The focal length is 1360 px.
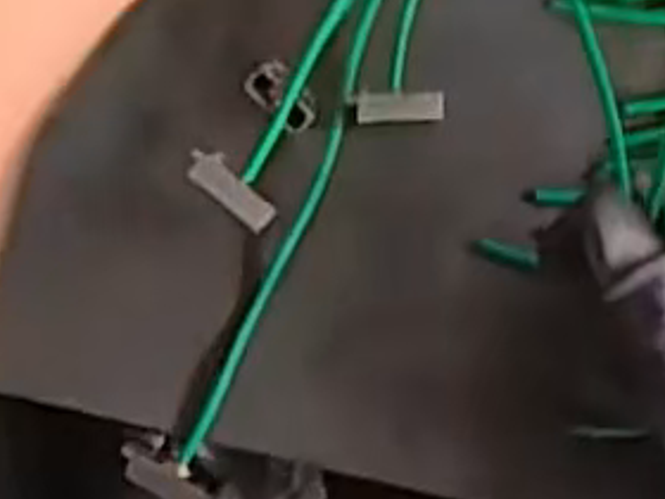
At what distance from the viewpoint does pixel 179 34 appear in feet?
1.754

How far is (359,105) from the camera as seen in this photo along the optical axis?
502mm

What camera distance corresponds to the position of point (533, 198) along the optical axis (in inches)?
20.35

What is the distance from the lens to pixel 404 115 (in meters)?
0.503

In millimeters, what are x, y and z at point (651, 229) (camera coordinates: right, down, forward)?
(103, -6, 433)

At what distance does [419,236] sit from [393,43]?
7.4 cm

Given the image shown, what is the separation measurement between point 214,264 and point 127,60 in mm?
88

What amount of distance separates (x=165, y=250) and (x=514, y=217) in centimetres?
13.8

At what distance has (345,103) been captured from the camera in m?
0.505

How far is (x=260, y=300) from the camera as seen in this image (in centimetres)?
51.4

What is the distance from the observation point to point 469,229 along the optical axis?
20.49 inches

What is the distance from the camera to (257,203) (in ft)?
1.587

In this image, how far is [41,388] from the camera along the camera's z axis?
1.685ft

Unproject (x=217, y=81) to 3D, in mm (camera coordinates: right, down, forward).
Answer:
(-46, -67, 542)

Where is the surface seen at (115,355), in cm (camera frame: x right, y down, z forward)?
(-8.3, 4.0, 53.3)

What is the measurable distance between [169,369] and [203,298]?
3.1 cm
